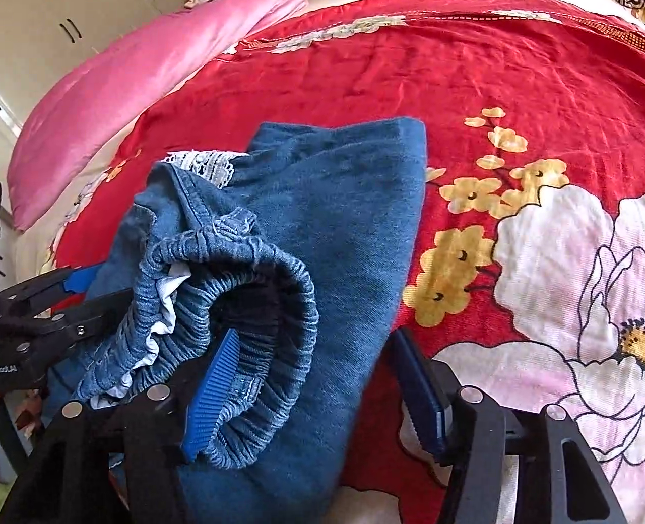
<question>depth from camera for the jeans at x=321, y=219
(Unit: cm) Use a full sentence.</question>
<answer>Seen from the camera, the jeans at x=321, y=219 lies at a depth of 13.4 cm.</answer>
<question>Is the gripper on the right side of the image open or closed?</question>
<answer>The gripper appears to be open.</answer>
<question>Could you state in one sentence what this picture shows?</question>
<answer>The picture shows black gripper jaws with blue pads positioned around a blue denim garment on a red floral bed cover.</answer>
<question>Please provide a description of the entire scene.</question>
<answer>A folded blue denim garment with a gathered, elastic-looking edge rests on a red cover decorated with large pale flowers and smaller yellow ones. Black gripper parts with blue pads reach in from the left and the bottom of the view. A long pink cushion-like object and pale cabinet doors with dark handles are visible in the background.</answer>
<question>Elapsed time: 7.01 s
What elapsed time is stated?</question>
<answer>7.01 s</answer>
